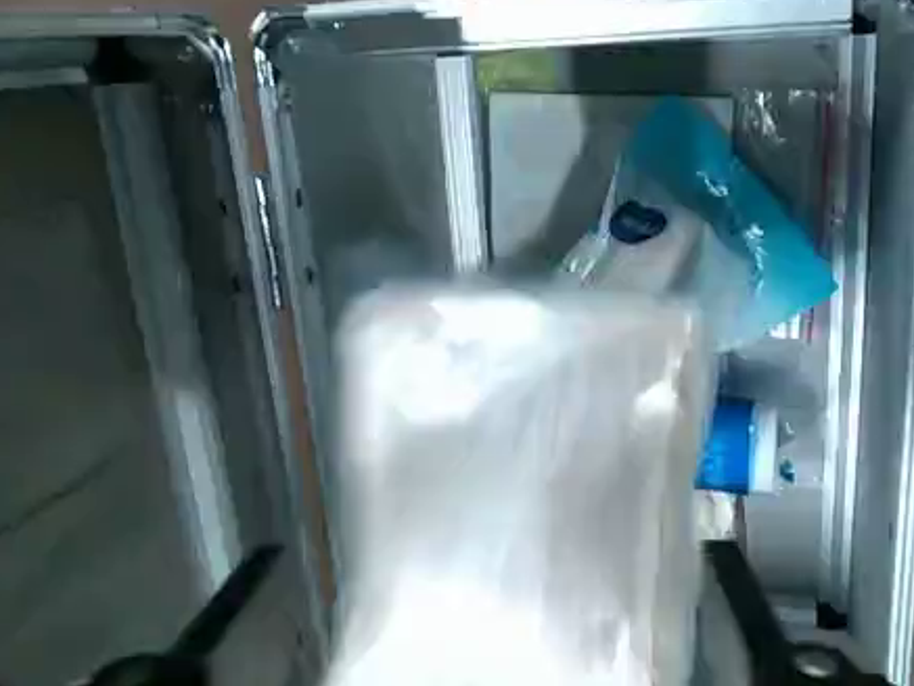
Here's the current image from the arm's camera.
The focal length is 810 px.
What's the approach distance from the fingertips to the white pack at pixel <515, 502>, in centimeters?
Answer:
~1.4 centimeters.
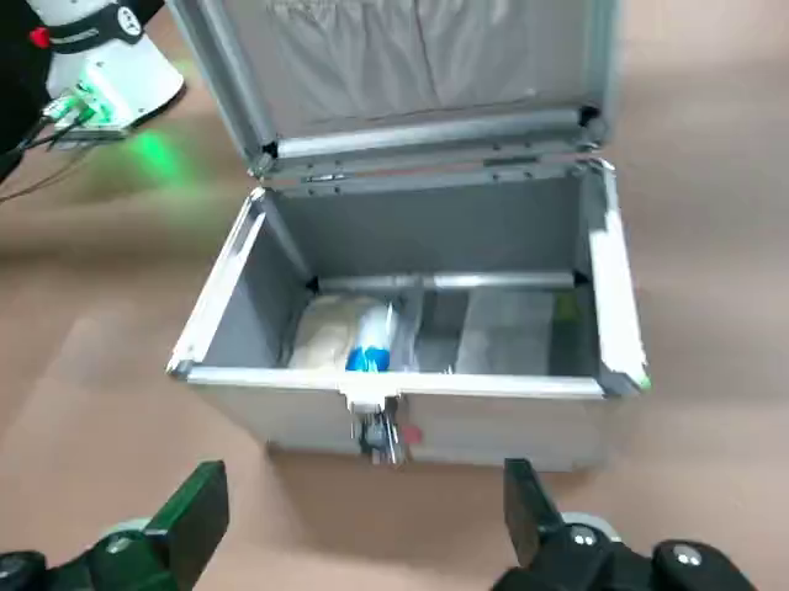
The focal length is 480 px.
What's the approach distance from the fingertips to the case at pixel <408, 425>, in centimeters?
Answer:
~11.1 centimeters.
